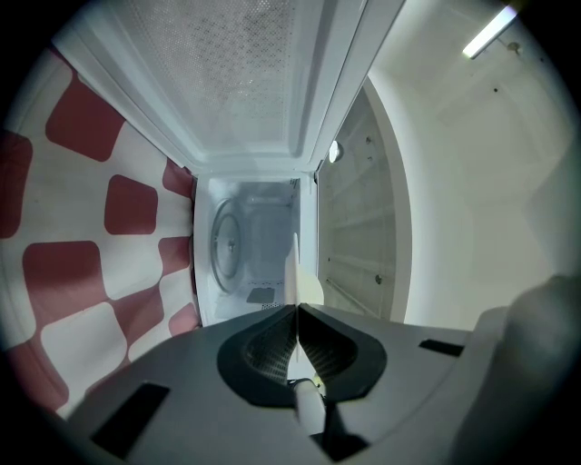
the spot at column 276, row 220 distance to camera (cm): 49.2
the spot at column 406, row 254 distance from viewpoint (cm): 109.2
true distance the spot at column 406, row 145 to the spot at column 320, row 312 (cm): 195.1
